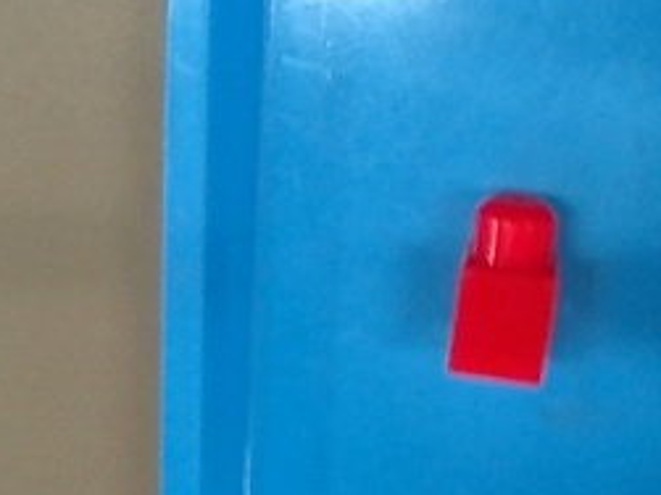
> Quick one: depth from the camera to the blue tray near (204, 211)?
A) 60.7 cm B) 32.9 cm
B
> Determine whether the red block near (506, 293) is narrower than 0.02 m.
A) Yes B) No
B
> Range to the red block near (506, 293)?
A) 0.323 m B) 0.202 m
A
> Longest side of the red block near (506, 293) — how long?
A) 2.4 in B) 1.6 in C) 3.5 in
A
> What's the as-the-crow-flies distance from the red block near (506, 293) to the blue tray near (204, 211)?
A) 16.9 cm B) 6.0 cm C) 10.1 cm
C
